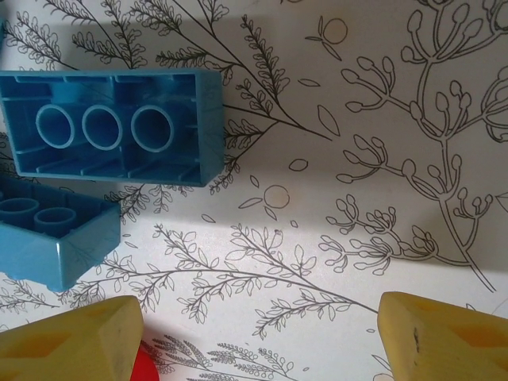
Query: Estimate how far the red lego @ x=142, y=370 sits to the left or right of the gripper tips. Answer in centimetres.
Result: left: 5.0
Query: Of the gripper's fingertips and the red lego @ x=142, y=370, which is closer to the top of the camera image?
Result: the gripper's fingertips
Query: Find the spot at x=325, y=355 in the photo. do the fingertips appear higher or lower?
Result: higher
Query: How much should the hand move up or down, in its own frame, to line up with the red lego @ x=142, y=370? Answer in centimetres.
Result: down: 5.4
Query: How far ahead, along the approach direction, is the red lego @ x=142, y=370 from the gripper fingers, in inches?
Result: 0.7
